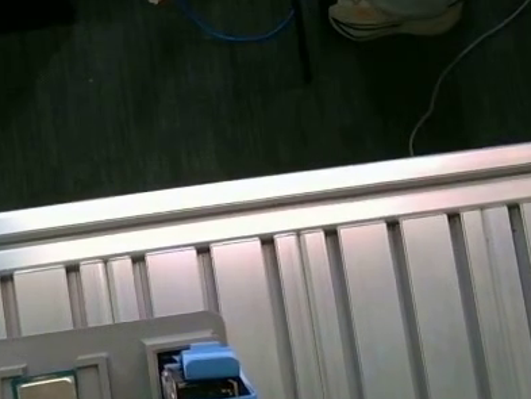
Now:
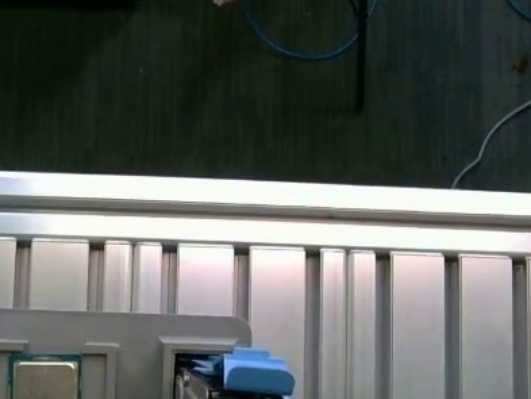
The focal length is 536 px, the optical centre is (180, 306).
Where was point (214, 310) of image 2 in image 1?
[186, 307]
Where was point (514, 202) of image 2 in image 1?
[440, 162]
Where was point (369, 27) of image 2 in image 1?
[304, 0]
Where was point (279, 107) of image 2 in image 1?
[230, 93]
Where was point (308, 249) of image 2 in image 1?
[263, 237]
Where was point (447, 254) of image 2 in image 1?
[389, 220]
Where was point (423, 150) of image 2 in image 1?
[376, 110]
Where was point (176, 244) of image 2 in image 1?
[143, 253]
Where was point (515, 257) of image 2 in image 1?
[449, 212]
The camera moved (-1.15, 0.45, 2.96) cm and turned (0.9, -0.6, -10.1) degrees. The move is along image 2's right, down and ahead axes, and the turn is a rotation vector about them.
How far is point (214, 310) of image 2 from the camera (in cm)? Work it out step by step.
Same point in image 1: (186, 307)
Lens distortion: small
With the camera's turn undone = (186, 307) rotated by (-0.9, 0.6, 10.1) degrees = (191, 317)
Shift in x = 191 - 214 = -23 px
Pixels from centre = 191 - 180 = 11 px
Depth = (focal length * move right - pixels from centre * move ahead) / shift = (536 * (-1.15) - 11 * 2.96) / (-23) = (-616.4 - 32.56) / (-23) = -648.96 / (-23) = 28.2 cm
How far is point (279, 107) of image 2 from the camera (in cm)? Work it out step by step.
Same point in image 1: (230, 93)
Lens distortion: small
With the camera's turn undone = (230, 93) rotated by (-0.9, 0.6, 10.1) degrees = (271, 115)
Shift in x = 271 - 279 = -8 px, too small to triangulate
Estimated depth ≈ 113.3 cm
